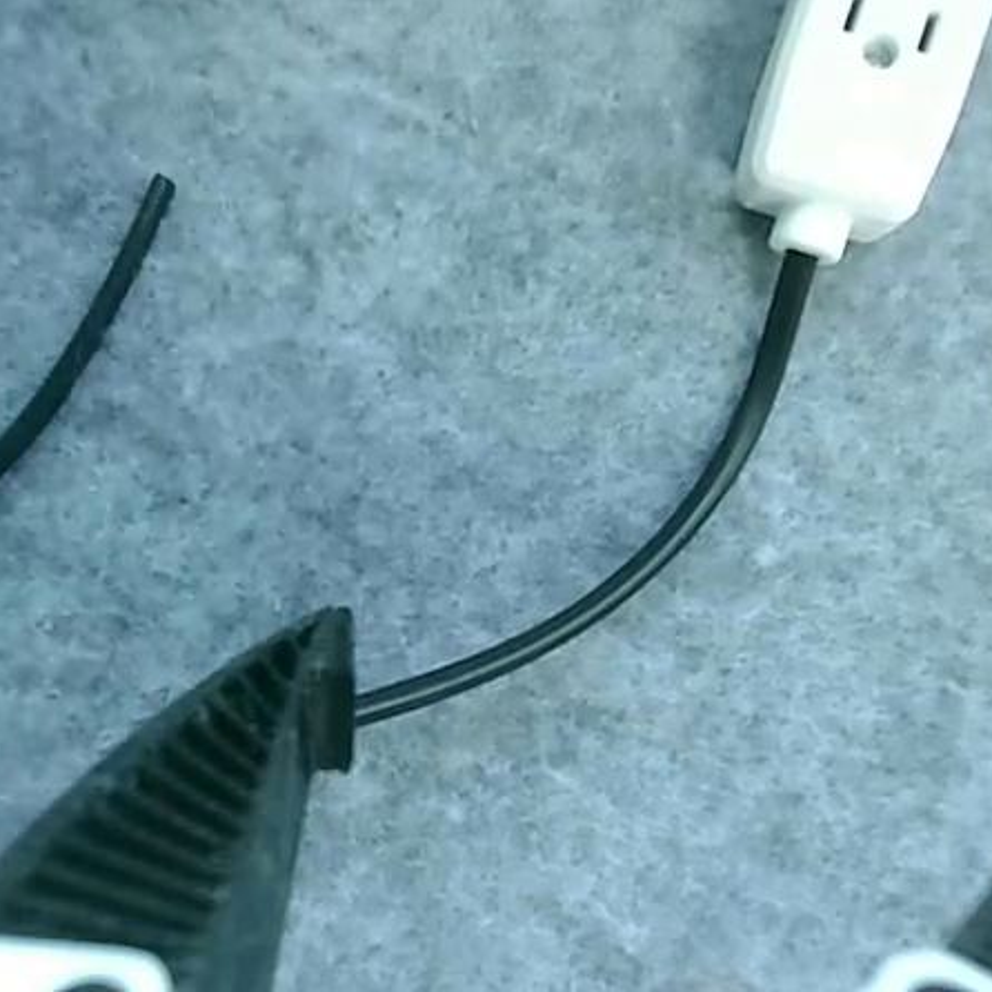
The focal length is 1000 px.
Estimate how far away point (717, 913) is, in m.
0.153
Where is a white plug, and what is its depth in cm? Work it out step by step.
Position in the image: (881, 36)
Edge pixels: (775, 50), (960, 114)
Size in the image = √((960 - 775)² + (114 - 50)²) = 196 px
True size ≈ 3.0 cm
Depth = focal length · true size / size in the image = 1000 · 3.0 / 196 = 15.3 cm
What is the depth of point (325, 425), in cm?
16.0
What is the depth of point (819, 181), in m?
0.155
